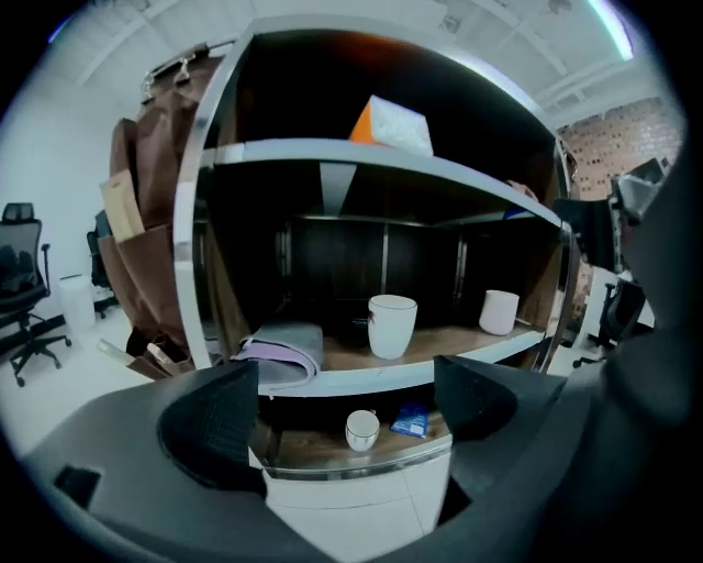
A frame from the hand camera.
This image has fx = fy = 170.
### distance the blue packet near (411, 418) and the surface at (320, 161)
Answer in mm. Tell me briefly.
The distance is about 615 mm.

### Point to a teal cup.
I don't see the teal cup anywhere in the frame.

